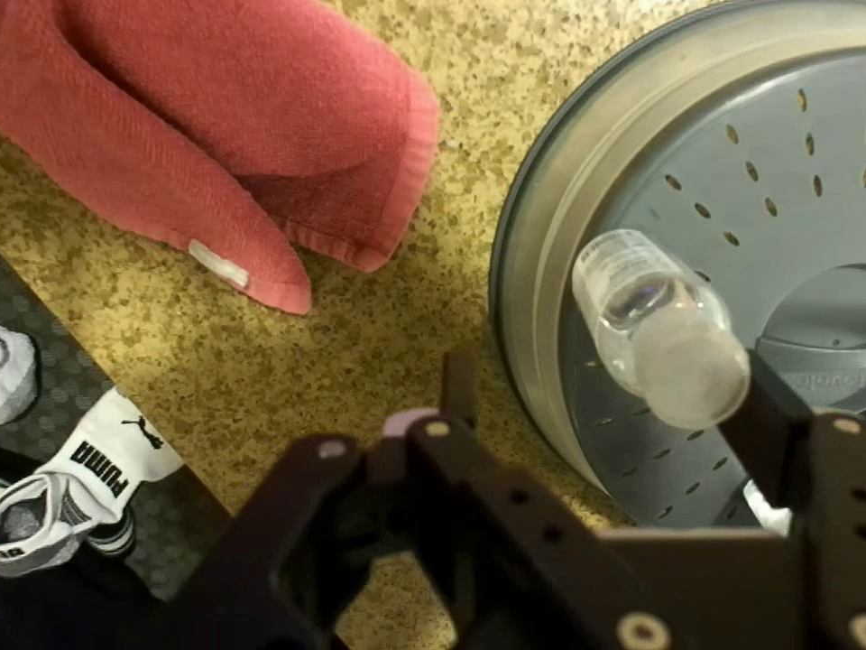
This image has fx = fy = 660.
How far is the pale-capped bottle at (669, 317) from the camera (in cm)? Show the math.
Real size ~ 3.4 cm
Opposite edges: (615, 380), (701, 281)
Size in the image = sqrt((701 - 615)**2 + (380 - 281)**2) = 131 px
Depth = focal length * real size / size in the image = 660 * 3.4 / 131 = 17.1 cm
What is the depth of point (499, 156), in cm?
30.6
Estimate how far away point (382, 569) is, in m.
0.377
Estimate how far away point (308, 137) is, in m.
0.276
